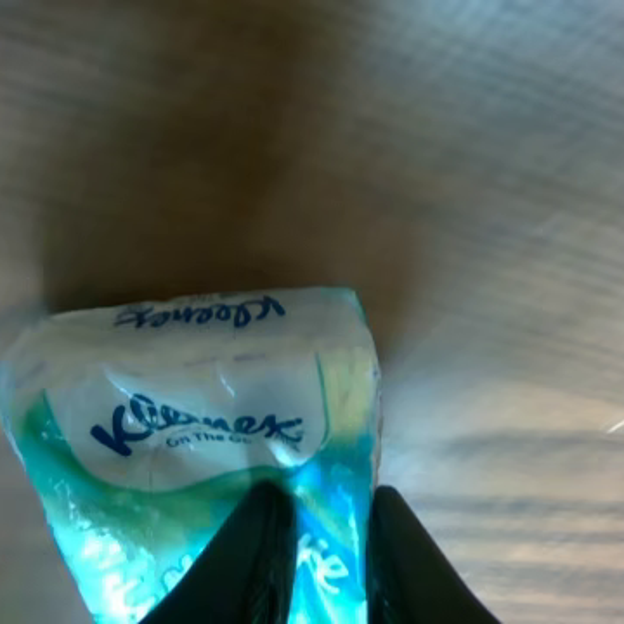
Input: how far from the teal-and-white plastic packet are the gripper tips right now
Spell it out.
Output: Three centimetres.
